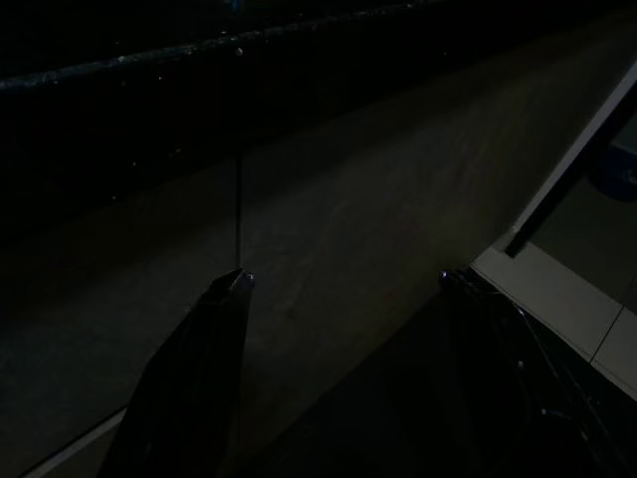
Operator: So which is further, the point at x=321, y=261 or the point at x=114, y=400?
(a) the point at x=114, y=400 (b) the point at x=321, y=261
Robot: b
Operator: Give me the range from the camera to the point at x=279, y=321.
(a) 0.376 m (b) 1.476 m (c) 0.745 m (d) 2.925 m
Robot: a
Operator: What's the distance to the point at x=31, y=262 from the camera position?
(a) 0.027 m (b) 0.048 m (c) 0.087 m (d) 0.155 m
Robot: d
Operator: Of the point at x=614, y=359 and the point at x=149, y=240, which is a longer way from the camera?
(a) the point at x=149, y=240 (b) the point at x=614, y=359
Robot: b
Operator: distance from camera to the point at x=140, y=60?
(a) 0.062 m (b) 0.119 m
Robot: b
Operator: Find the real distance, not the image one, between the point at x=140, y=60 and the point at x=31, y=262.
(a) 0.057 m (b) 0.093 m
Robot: b
